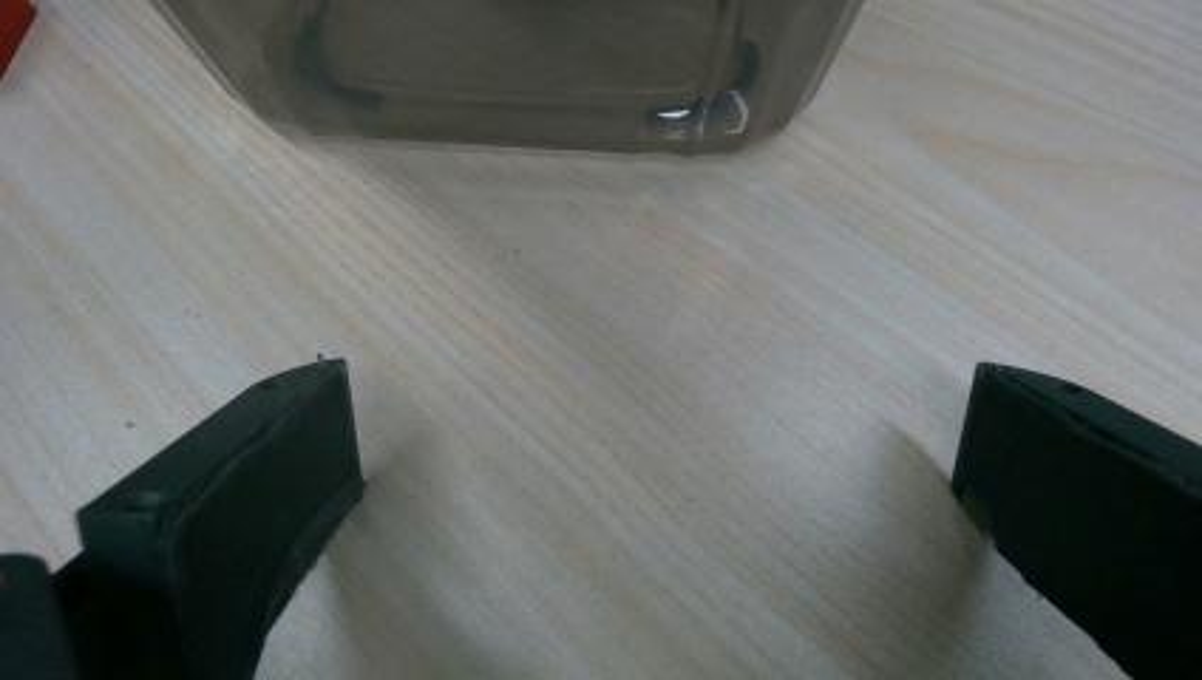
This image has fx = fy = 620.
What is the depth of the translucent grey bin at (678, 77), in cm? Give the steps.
True size ~ 13.6 cm
Opposite edges: (219, 77), (820, 77)
Size in pixels = 820 - 219 = 601 px
Depth = focal length * true size / size in pixels = 620 * 13.6 / 601 = 14.0 cm
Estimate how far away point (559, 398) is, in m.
0.105
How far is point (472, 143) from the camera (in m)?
0.131
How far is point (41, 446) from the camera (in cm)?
10.1
